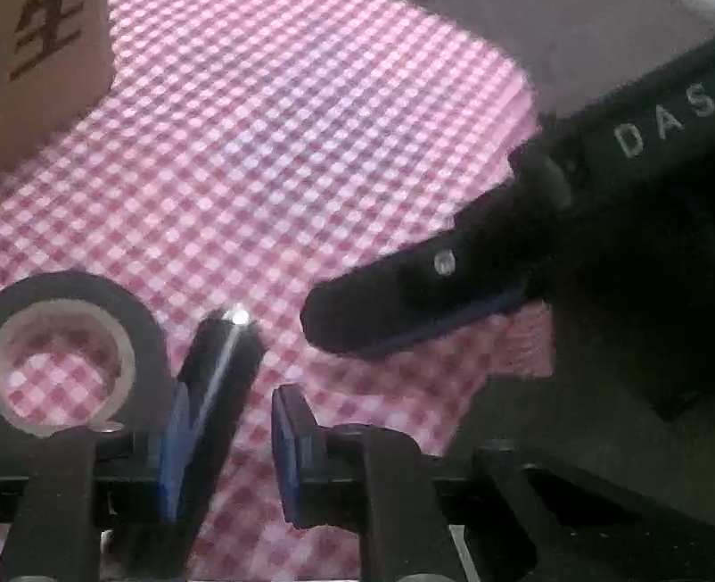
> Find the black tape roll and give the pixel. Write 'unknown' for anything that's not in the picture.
(58,351)
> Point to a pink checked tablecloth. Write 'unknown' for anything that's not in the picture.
(299,118)
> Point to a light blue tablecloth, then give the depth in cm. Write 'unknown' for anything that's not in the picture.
unknown
